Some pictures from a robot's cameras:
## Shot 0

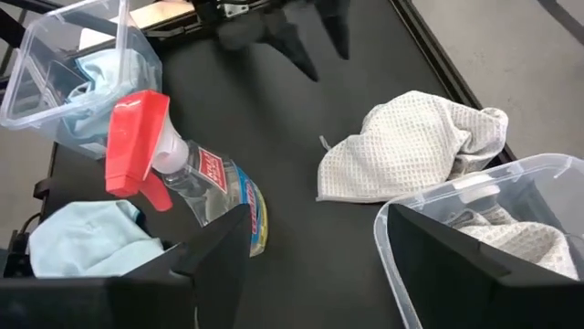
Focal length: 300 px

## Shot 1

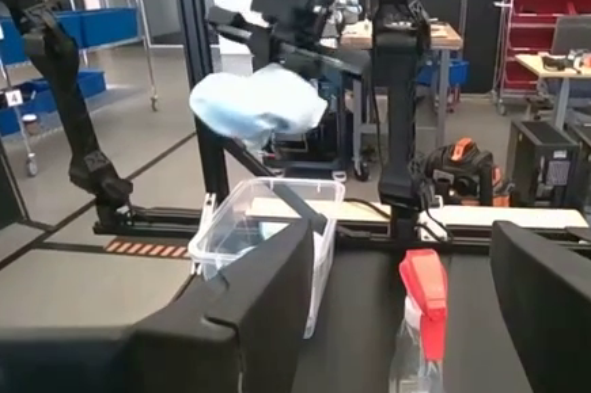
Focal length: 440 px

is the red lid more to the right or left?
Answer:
right
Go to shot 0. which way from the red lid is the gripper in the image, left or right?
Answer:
right
